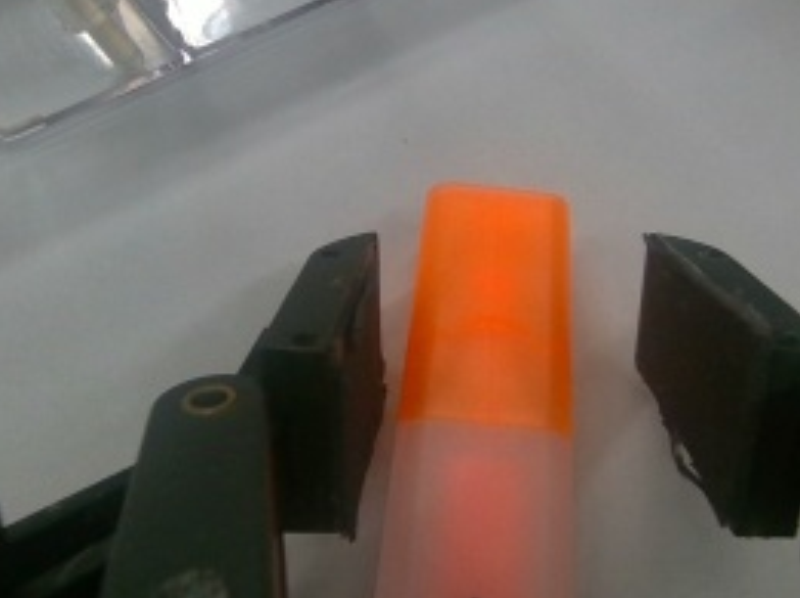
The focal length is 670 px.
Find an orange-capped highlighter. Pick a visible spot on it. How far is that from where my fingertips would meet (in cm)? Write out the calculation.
Where the fingertips would meet: at (503, 291), depth ≈ 11.2 cm
Orange-capped highlighter: at (479, 547), depth ≈ 7.9 cm
Forward = object depth − fingertip depth = 7.9 − 11.2 = -3.3 cm
Right of the fingertips ≈ -0.6 cm
Down from the fingertips ≈ 3.0 cm
Total distance = √(forward² + right² + down²) = √((-3.3)² + (-0.6)² + 3.0²) = 4.5 cm
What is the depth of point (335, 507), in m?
0.073
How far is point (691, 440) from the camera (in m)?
0.082
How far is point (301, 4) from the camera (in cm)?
14.6
